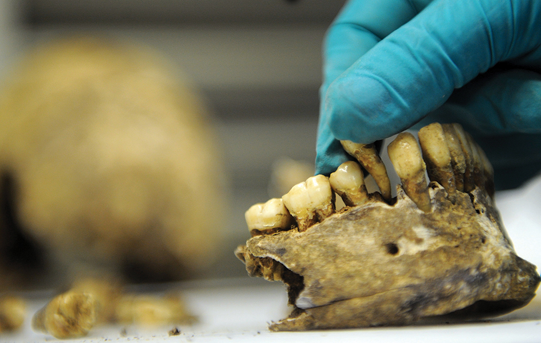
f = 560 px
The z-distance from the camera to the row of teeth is 4 inches.
